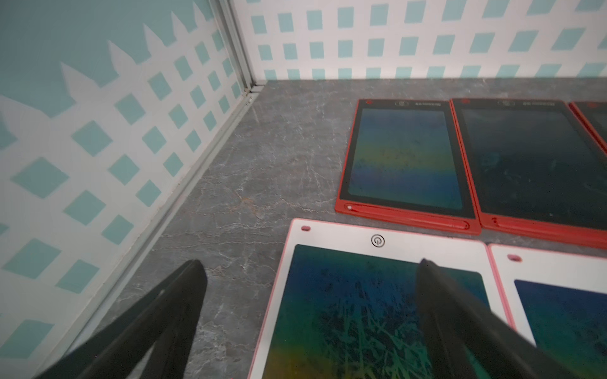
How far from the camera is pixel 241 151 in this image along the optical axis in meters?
0.395

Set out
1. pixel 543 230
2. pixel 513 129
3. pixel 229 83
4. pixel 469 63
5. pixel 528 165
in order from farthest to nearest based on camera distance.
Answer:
pixel 229 83 > pixel 469 63 > pixel 513 129 > pixel 528 165 > pixel 543 230

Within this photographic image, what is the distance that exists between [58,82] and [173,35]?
18.0 centimetres

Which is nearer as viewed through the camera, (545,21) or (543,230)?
(543,230)

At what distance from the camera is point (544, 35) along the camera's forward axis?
33.9cm

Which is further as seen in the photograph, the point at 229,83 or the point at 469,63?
the point at 229,83

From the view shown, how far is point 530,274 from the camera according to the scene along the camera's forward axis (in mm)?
186

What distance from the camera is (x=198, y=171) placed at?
388 mm

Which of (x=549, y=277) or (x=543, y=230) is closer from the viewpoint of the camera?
(x=549, y=277)

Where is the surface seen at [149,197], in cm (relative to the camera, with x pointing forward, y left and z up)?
(33.0, 24.2, -1.7)

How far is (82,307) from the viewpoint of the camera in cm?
25.9

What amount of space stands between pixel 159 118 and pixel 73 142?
114 mm

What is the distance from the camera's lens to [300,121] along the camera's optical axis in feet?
1.439

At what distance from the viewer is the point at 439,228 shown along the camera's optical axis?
0.752 feet

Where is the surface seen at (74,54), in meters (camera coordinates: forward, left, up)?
(0.232, 0.254, 0.135)

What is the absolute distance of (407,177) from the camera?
0.284 metres

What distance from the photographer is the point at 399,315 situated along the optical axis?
0.588 feet

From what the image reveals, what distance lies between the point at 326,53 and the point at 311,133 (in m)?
0.173

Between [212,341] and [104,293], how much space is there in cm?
18.4

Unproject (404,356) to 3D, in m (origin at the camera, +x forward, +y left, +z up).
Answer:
(0.161, -0.076, -0.122)

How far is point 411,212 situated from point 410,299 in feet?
0.308

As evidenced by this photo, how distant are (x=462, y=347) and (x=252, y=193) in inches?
10.73

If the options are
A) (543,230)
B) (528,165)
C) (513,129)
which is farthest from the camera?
(513,129)
